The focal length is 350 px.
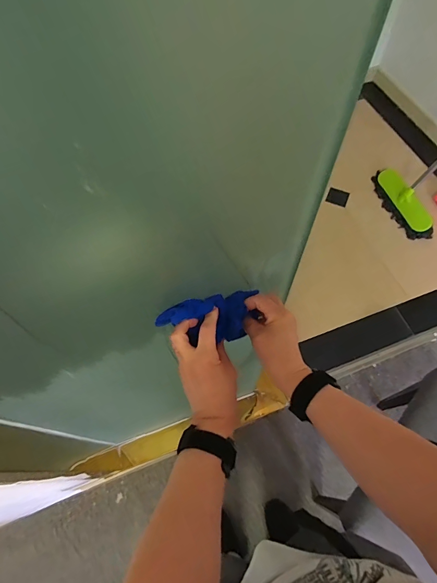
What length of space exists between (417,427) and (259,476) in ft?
1.768

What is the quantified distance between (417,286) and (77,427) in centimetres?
135.2

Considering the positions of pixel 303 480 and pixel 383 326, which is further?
pixel 383 326

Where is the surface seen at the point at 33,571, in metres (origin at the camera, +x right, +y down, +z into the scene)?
(-0.581, 0.879, 1.094)

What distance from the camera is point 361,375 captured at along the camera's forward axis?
132.4 centimetres

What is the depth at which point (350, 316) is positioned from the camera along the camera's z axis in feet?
4.729

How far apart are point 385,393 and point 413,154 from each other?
119.9 cm

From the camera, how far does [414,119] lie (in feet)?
5.918

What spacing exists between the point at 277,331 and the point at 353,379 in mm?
1034

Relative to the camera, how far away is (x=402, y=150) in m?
1.758

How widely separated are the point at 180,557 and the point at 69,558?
1.128m

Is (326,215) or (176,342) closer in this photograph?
(176,342)

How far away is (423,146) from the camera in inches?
68.44

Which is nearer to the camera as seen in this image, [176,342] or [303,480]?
[176,342]

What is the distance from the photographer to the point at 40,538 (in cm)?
111.9

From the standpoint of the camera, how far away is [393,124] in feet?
6.025

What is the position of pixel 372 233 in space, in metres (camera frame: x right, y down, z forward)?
(0.679, -0.256, 1.534)

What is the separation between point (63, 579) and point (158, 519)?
113.7 centimetres

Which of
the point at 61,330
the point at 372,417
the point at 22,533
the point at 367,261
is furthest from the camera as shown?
the point at 367,261

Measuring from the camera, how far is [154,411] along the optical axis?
872 millimetres

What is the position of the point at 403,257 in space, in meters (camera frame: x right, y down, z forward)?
(0.794, -0.144, 1.492)

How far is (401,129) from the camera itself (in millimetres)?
1817

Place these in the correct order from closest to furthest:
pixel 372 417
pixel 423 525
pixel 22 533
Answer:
pixel 423 525 < pixel 372 417 < pixel 22 533
